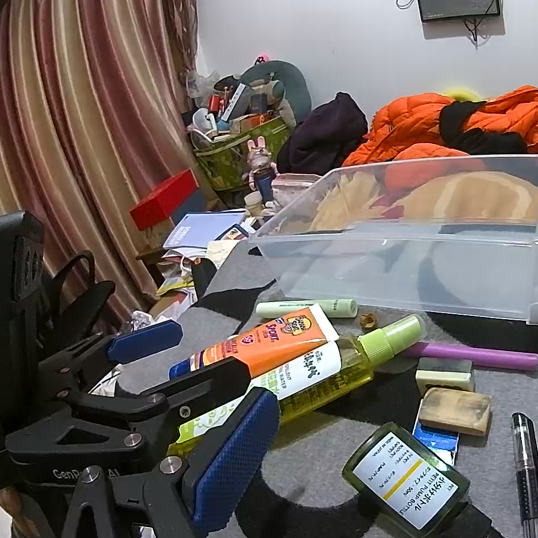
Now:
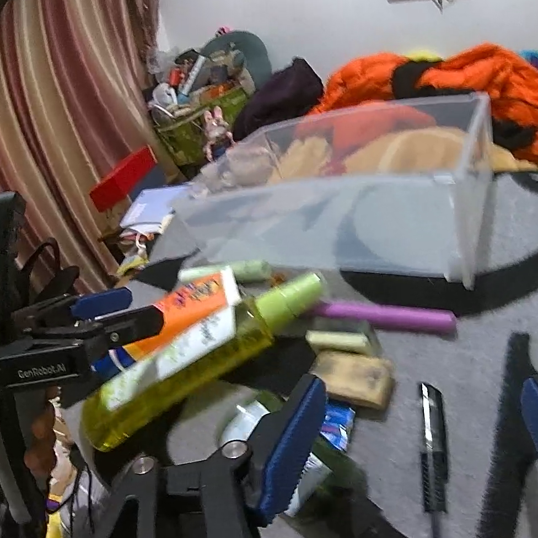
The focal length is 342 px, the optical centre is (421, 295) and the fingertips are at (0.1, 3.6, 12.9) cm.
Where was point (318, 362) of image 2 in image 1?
[425, 397]
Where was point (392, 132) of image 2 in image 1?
[444, 175]
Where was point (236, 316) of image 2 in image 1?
[340, 353]
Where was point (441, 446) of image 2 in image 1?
[535, 466]
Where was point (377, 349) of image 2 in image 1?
[474, 385]
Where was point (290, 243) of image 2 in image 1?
[373, 284]
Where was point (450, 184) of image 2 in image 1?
out of view
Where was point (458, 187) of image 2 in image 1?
out of view
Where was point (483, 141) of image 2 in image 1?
out of view
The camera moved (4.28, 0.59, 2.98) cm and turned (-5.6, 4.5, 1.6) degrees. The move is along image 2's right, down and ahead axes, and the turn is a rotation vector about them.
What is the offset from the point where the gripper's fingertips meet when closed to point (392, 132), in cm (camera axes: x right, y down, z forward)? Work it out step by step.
Match in image 1: (444, 175)
Lens distortion: too large to triangulate
Depth by eye: about 30.2 cm
Right of the camera: about -2.8 cm
Down from the camera: about -15.7 cm
Offset = (right, down, depth) - fingertips = (-2.8, -15.7, 30.2) - (0.1, 3.6, 12.9) = (-2.9, -19.3, 17.3) cm
Between the fingers? no
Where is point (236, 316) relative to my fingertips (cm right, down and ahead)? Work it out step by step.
Match in image 1: (340, 353)
Lens distortion: too large to triangulate
Depth by eye: about 18.2 cm
Right of the camera: about -11.0 cm
Down from the camera: about 1.2 cm
Offset = (right, down, depth) - fingertips = (-11.0, 1.2, 18.2) - (0.1, 3.6, 12.9) = (-11.1, -2.4, 5.3) cm
Between the fingers? no
